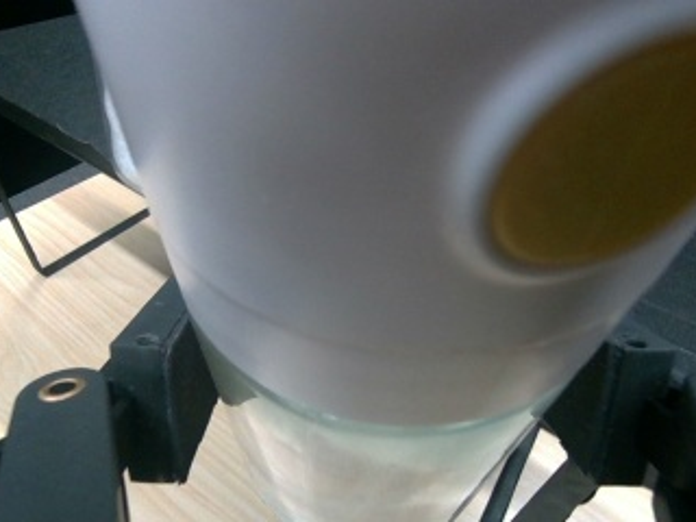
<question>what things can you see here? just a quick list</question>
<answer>white and clear container, black gripper jaws, light wood surface, dark panel, thin black wire frame</answer>
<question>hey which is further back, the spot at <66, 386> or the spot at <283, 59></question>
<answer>The spot at <66, 386></answer>
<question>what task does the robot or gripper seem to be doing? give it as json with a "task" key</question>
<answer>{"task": "gripping or handling a container"}</answer>
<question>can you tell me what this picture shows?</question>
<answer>a close-up of a container with a white upper part, a brownish-gold round spot and a clear lower part, sitting between black gripper jaws over a light wood-look surface.</answer>
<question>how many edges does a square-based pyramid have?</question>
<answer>eight edges</answer>
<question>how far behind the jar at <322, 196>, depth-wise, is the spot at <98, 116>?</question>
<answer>231mm</answer>
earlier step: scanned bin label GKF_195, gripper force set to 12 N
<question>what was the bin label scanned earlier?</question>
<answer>the bin label scanned earlier was GKF_195.</answer>
